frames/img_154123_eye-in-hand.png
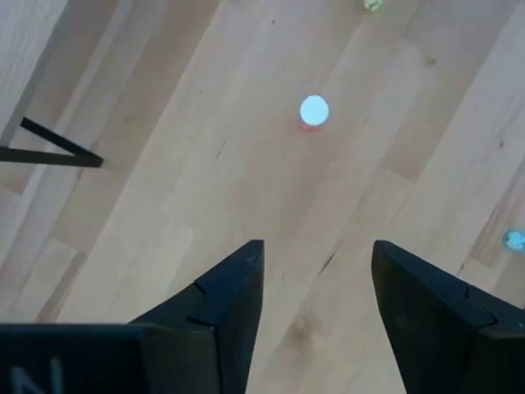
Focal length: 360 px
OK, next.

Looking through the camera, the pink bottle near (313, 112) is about 33.4 centimeters away.
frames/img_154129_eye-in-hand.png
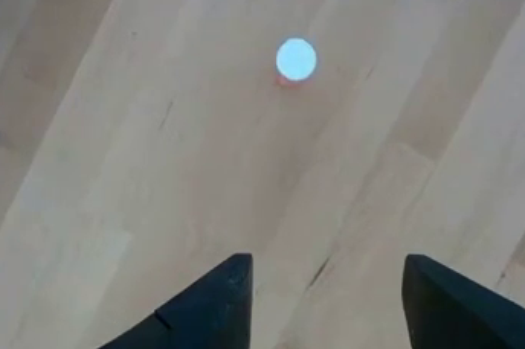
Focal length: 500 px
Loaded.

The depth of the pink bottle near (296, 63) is 33.1 centimeters.
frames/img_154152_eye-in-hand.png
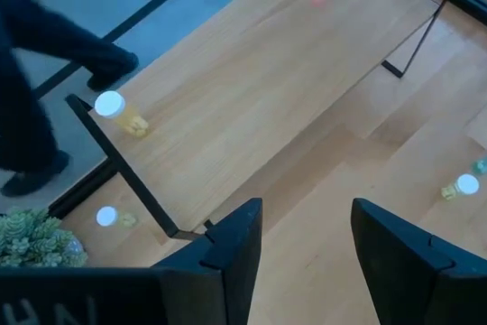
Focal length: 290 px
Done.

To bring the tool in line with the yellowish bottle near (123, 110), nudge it left.
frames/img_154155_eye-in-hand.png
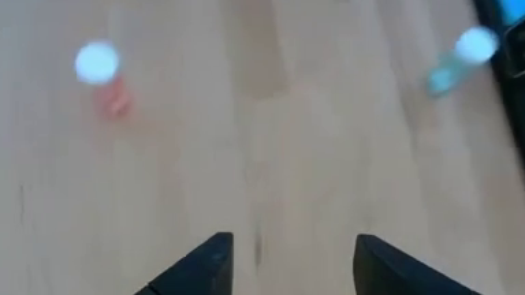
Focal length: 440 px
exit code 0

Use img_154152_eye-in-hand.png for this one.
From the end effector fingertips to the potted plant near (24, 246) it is 38.3 centimeters.
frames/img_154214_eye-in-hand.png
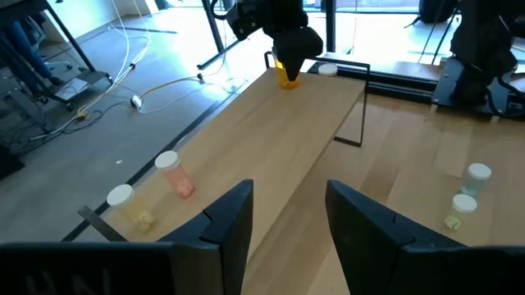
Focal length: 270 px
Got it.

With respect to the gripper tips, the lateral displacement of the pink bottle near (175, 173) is 11.6 centimeters to the left.
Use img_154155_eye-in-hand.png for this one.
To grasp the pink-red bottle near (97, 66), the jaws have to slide left.
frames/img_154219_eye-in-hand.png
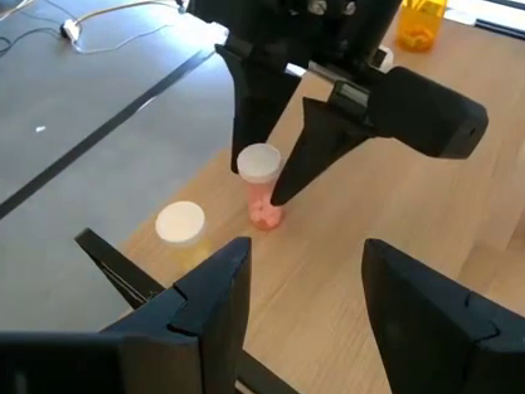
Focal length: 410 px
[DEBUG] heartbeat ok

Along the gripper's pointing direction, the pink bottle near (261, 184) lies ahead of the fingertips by 14.0 centimeters.
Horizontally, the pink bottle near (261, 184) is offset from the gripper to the left.
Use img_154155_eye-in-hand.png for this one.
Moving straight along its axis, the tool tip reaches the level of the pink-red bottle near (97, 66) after 20.1 centimeters.
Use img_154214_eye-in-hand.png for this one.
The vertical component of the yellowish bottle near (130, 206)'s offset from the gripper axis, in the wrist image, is 9.8 centimeters down.
